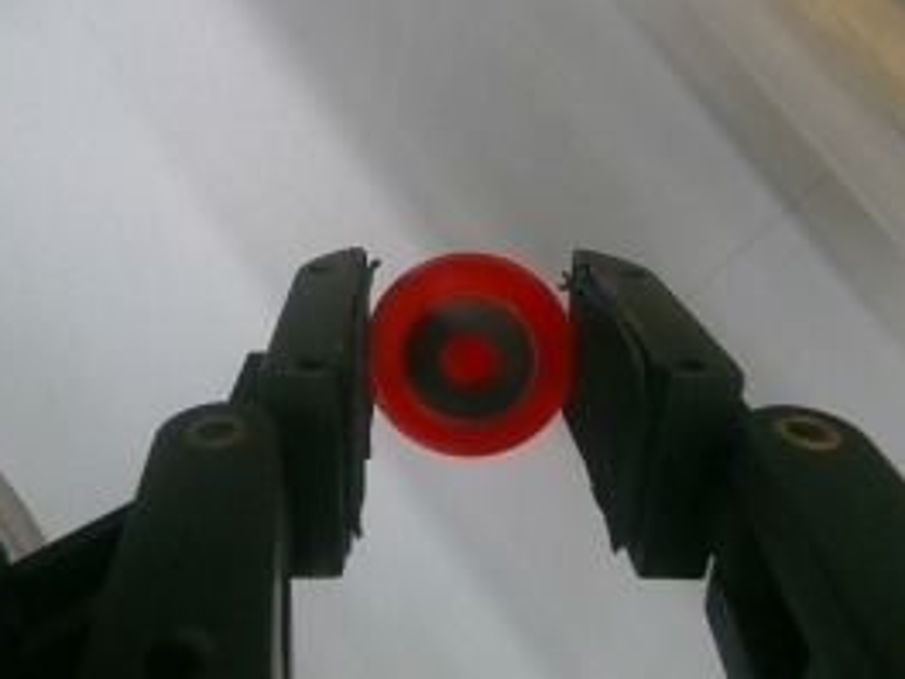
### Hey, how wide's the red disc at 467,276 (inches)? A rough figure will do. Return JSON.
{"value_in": 1}

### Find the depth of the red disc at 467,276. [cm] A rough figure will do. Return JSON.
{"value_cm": 9}

